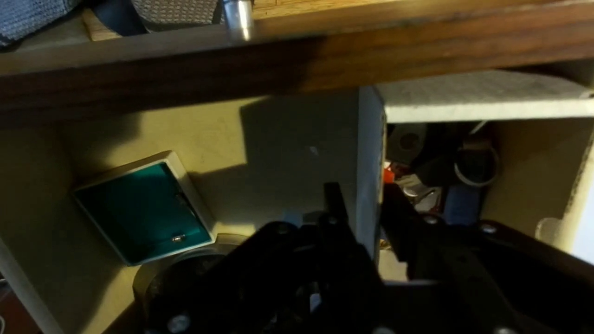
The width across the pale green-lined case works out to 7.5 centimetres.
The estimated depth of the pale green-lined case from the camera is 24.2 centimetres.
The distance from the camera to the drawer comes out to 22.5 centimetres.
